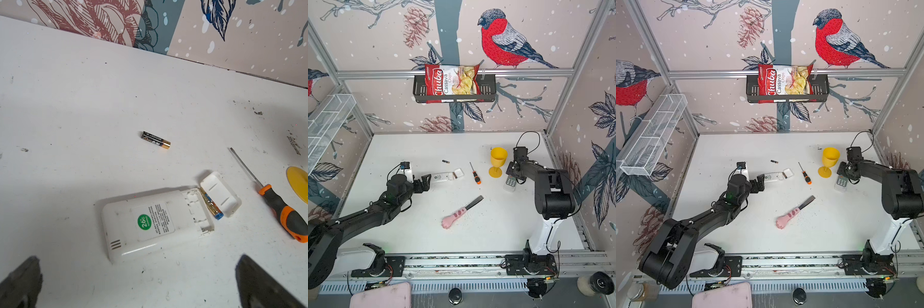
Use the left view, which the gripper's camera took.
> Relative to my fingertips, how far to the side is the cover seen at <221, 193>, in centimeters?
That's 12.0 centimeters to the right.
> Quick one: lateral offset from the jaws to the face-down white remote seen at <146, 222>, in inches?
0.5 inches to the right, approximately.
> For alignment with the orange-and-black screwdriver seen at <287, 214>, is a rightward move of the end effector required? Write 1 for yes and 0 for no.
1
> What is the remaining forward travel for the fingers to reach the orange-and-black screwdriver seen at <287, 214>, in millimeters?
Approx. 146 millimeters.
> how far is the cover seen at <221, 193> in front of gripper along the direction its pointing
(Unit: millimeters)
163 millimeters in the pointing direction.
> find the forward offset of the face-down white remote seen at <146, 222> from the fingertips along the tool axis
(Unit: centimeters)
Around 9.3 centimeters to go.
